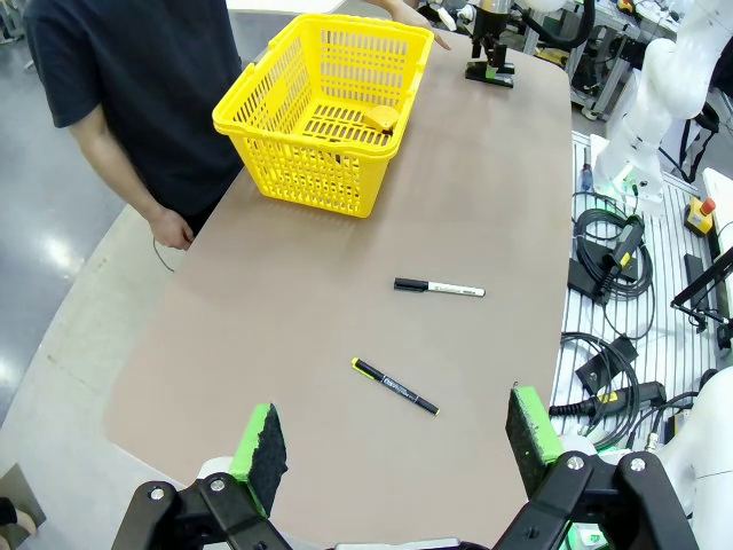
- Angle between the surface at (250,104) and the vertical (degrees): 6
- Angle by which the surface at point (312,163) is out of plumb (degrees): 8
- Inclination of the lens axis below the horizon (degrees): 61
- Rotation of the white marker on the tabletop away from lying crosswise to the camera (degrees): 5
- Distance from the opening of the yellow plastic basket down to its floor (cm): 18.6
